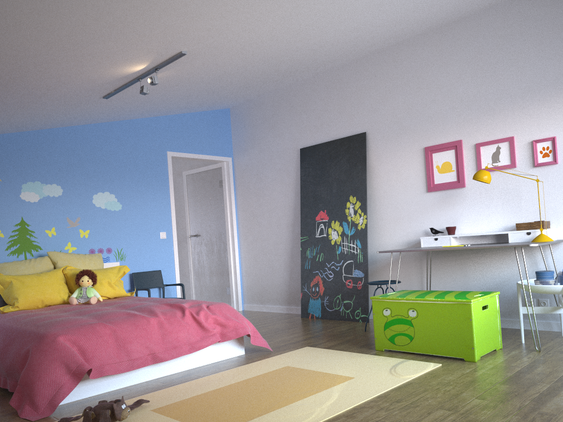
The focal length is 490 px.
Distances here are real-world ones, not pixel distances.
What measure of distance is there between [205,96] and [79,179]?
1641mm

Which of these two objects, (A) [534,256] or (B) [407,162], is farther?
(B) [407,162]

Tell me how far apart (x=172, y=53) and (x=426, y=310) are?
99.2 inches

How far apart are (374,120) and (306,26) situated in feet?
6.23

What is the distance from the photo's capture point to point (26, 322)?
349cm

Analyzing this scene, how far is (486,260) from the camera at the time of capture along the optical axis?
4.42 m

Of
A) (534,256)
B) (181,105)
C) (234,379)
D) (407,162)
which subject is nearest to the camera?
(234,379)

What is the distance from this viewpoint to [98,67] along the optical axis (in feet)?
10.9

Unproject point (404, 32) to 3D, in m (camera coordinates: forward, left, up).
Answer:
(4.62, -1.13, 1.64)

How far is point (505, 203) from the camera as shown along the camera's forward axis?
4.31m

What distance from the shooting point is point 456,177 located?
461 centimetres

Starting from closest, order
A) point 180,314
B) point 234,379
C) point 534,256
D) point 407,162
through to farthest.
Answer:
point 234,379 → point 180,314 → point 534,256 → point 407,162

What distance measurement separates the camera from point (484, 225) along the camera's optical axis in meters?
4.44

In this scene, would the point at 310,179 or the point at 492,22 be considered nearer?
the point at 492,22

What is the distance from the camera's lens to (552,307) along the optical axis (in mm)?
3594

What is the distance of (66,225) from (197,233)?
2324 mm

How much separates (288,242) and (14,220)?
9.96 ft

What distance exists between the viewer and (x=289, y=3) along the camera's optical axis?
9.74ft

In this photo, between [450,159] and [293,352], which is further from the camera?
[450,159]

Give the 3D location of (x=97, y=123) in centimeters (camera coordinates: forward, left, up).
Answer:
(554, 206, 97)

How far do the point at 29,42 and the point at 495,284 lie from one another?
3.97 m

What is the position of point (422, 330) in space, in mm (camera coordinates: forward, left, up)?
(3479, -1014, -855)

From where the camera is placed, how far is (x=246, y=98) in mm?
6398
